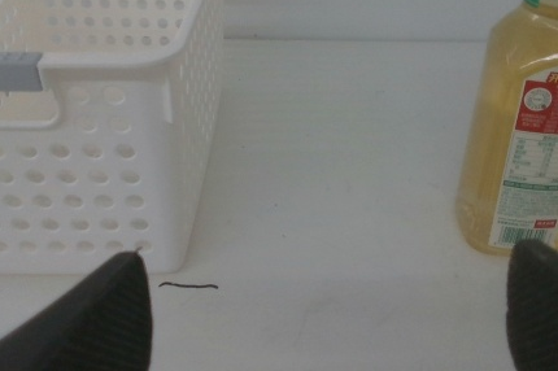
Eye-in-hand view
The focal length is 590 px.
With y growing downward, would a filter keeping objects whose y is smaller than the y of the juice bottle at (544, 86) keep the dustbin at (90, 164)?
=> No
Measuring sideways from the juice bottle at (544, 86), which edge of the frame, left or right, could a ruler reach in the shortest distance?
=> Right
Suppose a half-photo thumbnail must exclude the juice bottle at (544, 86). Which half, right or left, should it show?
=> Left
